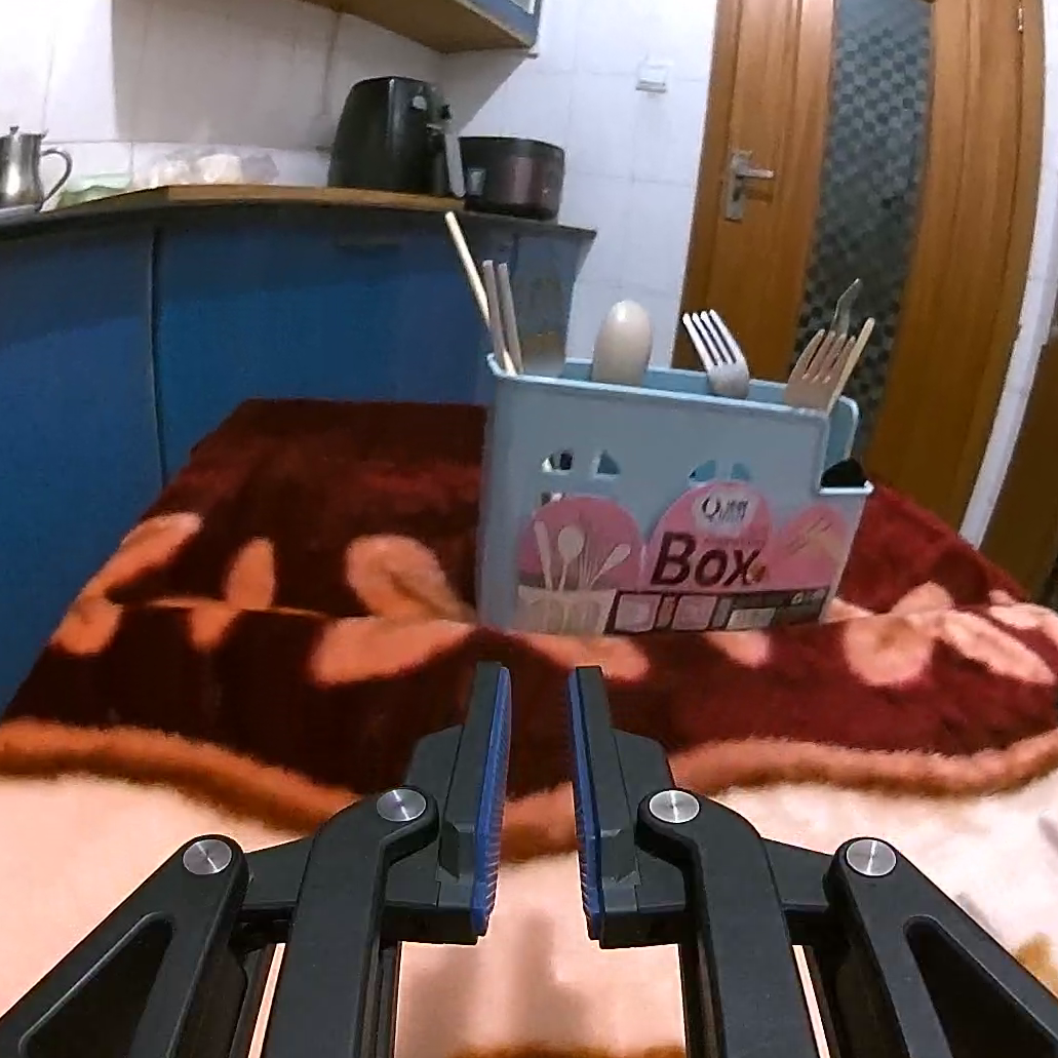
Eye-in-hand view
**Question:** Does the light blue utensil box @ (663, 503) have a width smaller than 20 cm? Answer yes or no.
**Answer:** Yes.

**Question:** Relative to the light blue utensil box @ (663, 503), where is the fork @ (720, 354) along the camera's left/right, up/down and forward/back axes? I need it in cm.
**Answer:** Right: 4 cm / up: 8 cm / forward: 5 cm.

